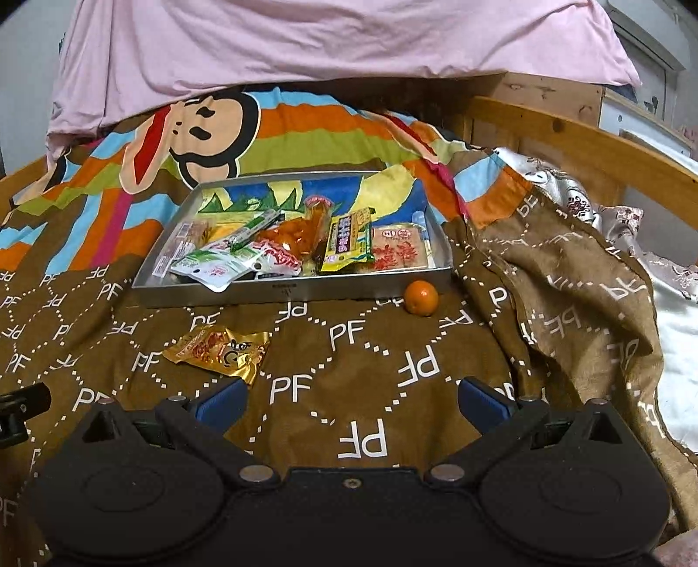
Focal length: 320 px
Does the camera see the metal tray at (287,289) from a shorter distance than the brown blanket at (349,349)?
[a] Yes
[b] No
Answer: [b] No
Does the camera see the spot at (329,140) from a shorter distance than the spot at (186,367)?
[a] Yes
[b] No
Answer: [b] No
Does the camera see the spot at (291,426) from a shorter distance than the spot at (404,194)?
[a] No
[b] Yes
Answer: [b] Yes
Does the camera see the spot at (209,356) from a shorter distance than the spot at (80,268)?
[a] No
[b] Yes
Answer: [b] Yes
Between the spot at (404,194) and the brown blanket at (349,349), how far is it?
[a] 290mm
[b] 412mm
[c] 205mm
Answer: [a] 290mm
